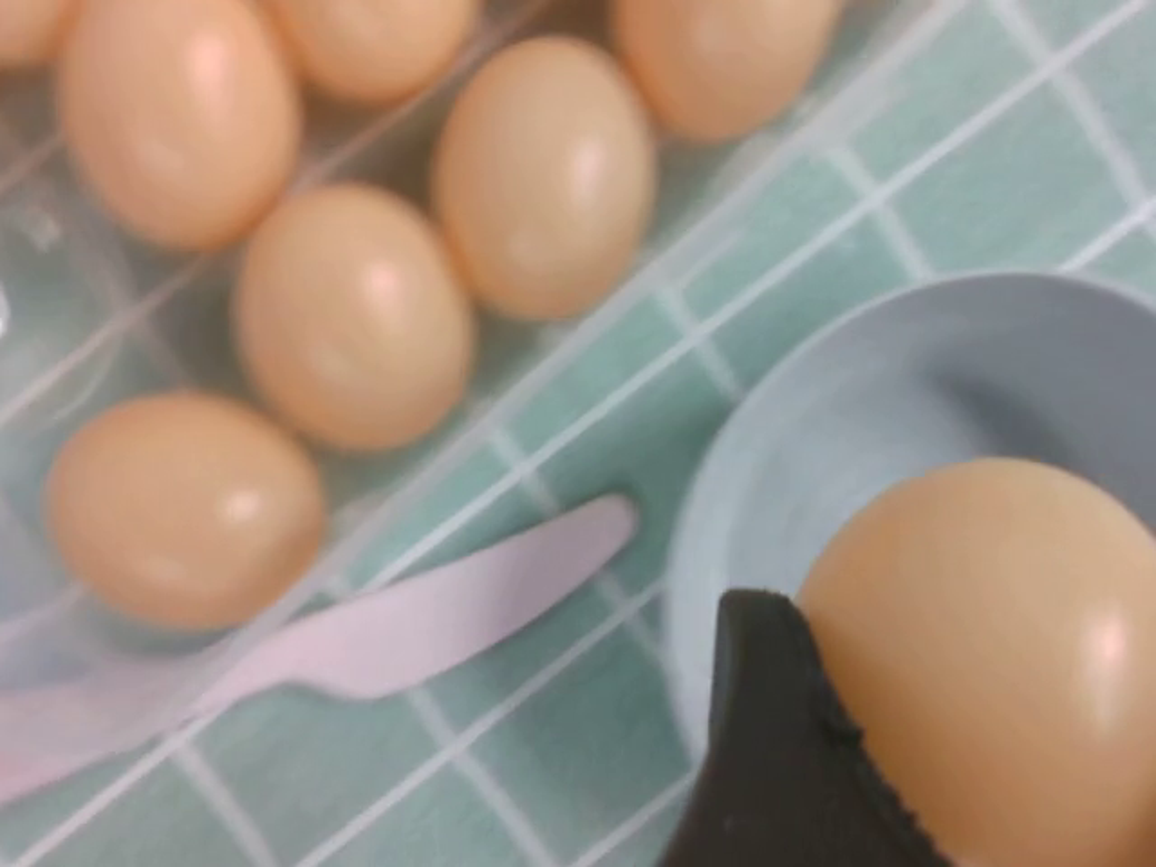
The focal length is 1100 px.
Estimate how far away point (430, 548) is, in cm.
25.7
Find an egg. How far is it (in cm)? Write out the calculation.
Pixel: (544, 161)
Edges: (434, 177), (654, 177)
Size in pixels = 654 - 434 = 220 px
True size: about 4.2 cm
Distance from the camera = focal length * true size / size in pixels = 1100 * 4.2 / 220 = 21.0 cm
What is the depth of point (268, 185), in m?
0.204
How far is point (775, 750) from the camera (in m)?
0.080
